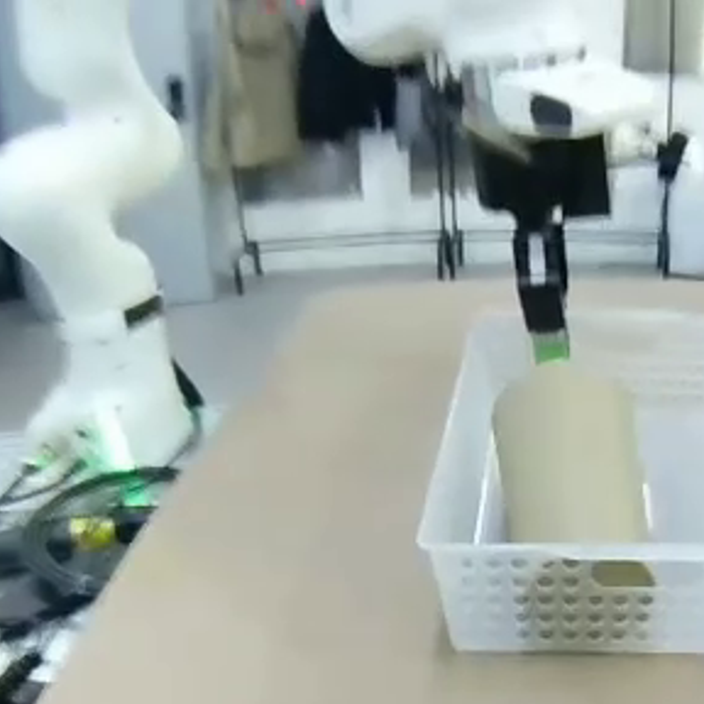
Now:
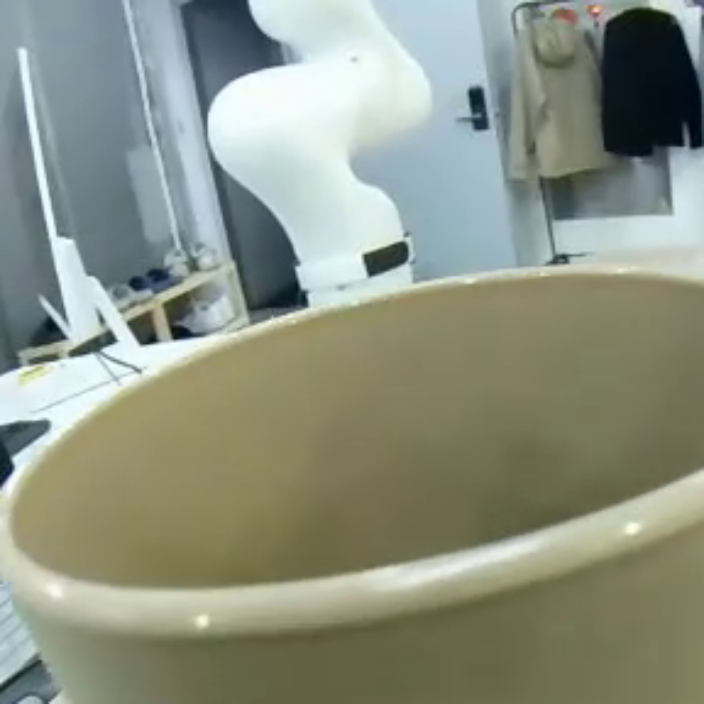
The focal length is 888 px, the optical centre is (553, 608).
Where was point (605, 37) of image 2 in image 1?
[306, 26]
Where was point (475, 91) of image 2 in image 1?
[175, 84]
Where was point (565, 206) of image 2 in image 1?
[255, 188]
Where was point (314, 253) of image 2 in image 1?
[79, 311]
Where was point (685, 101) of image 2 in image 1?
[379, 87]
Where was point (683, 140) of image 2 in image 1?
[374, 123]
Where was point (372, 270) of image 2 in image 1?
[131, 325]
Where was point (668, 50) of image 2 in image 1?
hidden
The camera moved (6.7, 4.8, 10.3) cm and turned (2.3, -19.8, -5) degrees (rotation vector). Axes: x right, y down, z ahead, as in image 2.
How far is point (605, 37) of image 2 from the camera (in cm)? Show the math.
In image 1: (306, 26)
Lens distortion: too large to triangulate
Depth ≈ 308.2 cm
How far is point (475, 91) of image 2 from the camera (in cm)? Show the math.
In image 1: (175, 84)
Lens distortion: too large to triangulate
Depth ≈ 328.4 cm
